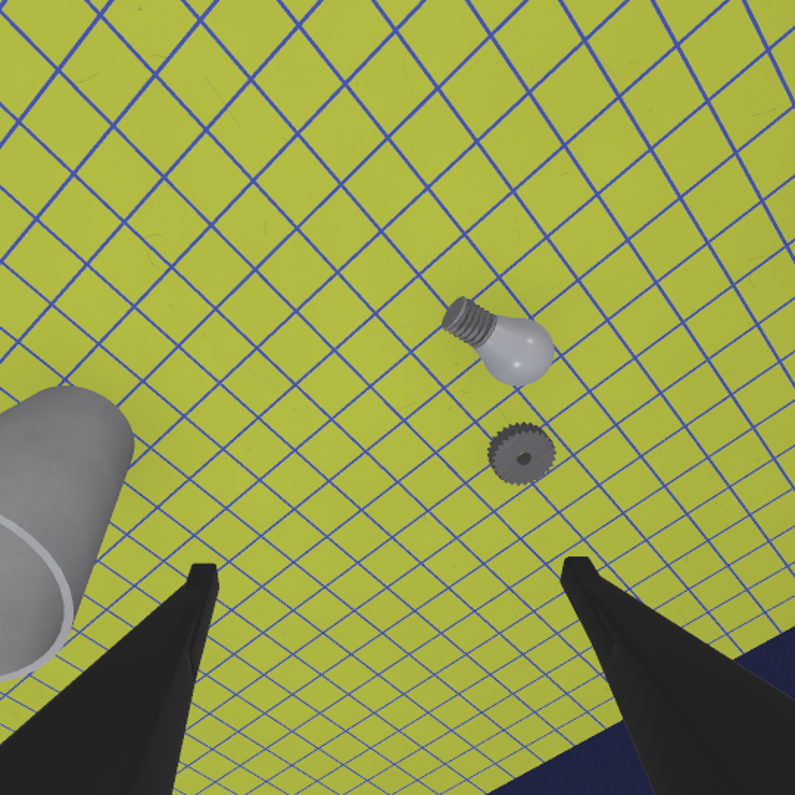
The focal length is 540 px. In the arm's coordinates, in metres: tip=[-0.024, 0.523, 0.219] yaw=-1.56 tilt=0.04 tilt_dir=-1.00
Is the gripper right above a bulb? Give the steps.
Bulb: at (502, 342)
Going straight down, the gripper lands at: (349, 344)
Gap right in the image ≈ 0.064 m
Gap up in the image ≈ 0.007 m
Image right, in the arm's axes = (cos(yaw), sin(yaw)) = (cos(-1.56), sin(-1.56)) = (0.011, -1.000)
Image up, in the arm's axes = (-sin(yaw), cos(yaw)) = (1.000, 0.011)
Move = gap right × image right + gap up × image up = 0.064 × (0.011, -1.000) + 0.007 × (1.000, 0.011) = (0.008, -0.064) m
New position = tip + move = (-0.024, 0.523) + (0.008, -0.064) = (-0.016, 0.459) m
Length of the move = √(0.008² + (-0.064)²) = 0.064 m
Lined up (within 0.02 m)? 0.064 ≥ 0.02, so no
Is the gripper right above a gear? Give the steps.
Gear: at (524, 463)
Going straight down, the gripper lands at: (349, 344)
Gap right in the image ≈ 0.088 m
Gap up in the image ≈ -0.064 m
Image right, in the arm's axes = (cos(yaw), sin(yaw)) = (cos(-1.56), sin(-1.56)) = (0.011, -1.000)
Image up, in the arm's axes = (-sin(yaw), cos(yaw)) = (1.000, 0.011)
Move = gap right × image right + gap up × image up = 0.088 × (0.011, -1.000) + (-0.064) × (1.000, 0.011) = (-0.063, -0.089) m
New position = tip + move = (-0.024, 0.523) + (-0.063, -0.089) = (-0.087, 0.434) m
Length of the move = √((-0.063)² + (-0.089)²) = 0.109 m
Lined up (within 0.02 m)? 0.109 ≥ 0.02, so no
